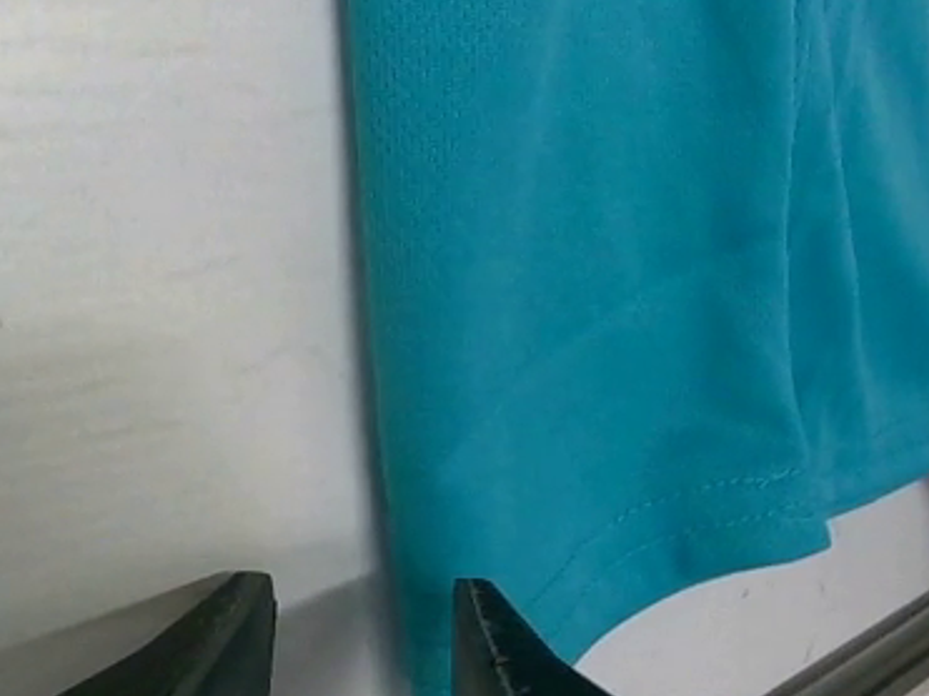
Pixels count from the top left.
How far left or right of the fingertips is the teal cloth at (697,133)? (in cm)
right: 5.9 cm
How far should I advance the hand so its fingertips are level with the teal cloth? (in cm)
7.7 cm
